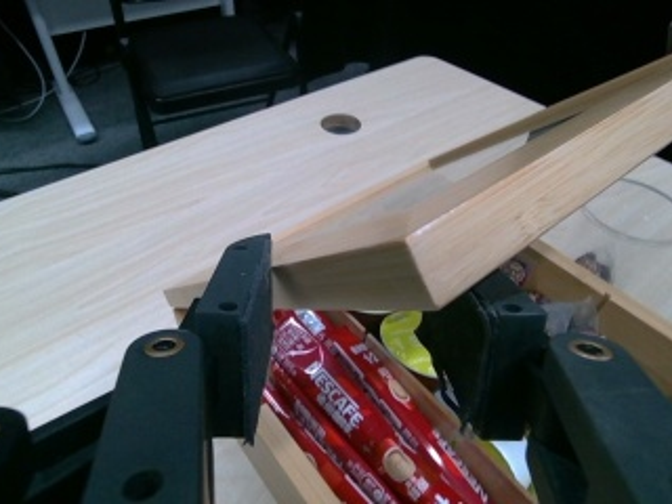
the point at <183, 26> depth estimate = 131.5 cm
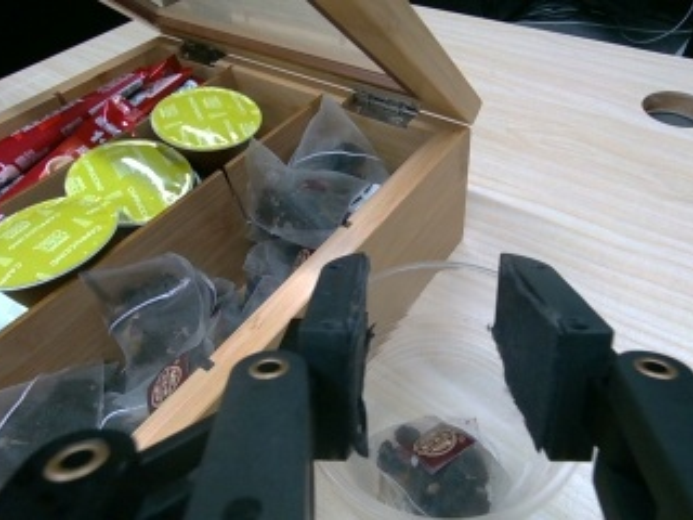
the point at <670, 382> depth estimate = 6.0 cm
